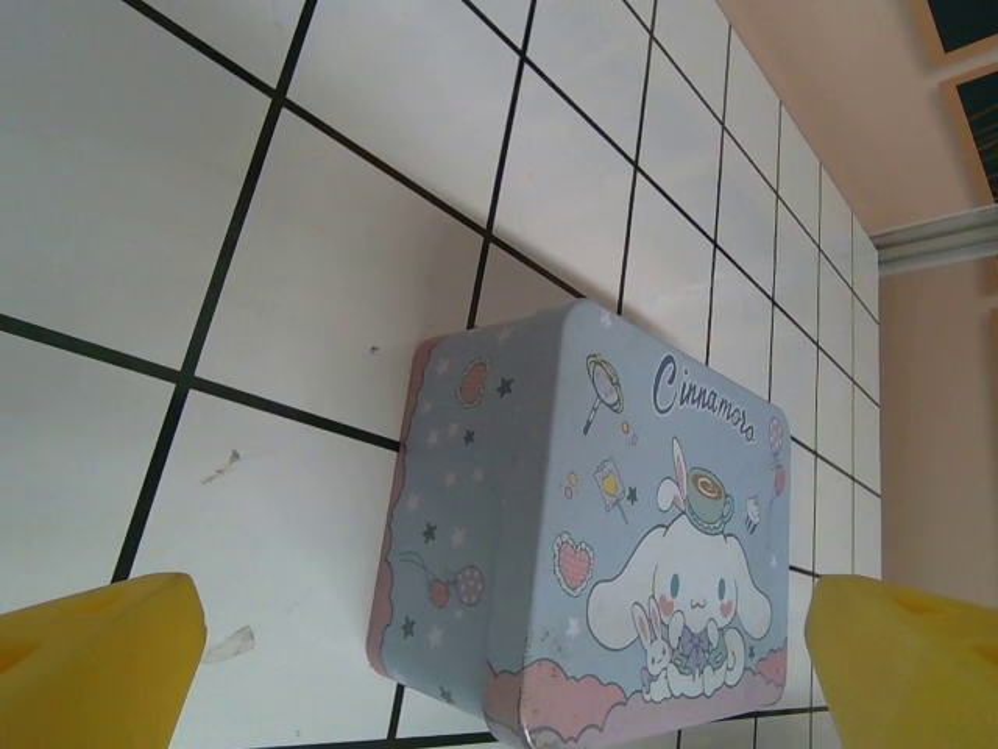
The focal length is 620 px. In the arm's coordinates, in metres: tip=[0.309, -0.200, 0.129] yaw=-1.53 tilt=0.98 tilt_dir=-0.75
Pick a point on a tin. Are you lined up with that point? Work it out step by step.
Tin: pixel (624, 517)
Where the gripper would land if lowered straight down: (201, 544)
Gap right in the picture: about 0.098 m
Gap up in the picture: about 0.006 m
Picture right, in the arm's axes = (cos(yaw), sin(yaw)) = (cos(-1.53), sin(-1.53)) = (0.041, -0.999)
Picture up, in the arm's axes = (-sin(yaw), cos(yaw)) = (0.999, 0.041)
Move = gap right * picture right + gap up * picture up = 0.098 * (0.041, -0.999) + 0.006 * (0.999, 0.041) = (0.010, -0.098) m
New position = tip + move = (0.309, -0.200) + (0.010, -0.098) = (0.319, -0.298) m
Distance to move = sqrt(0.010^2 + (-0.098)^2) = 0.099 m
Lined up (within 0.02 m)? 0.099 >= 0.02, so no
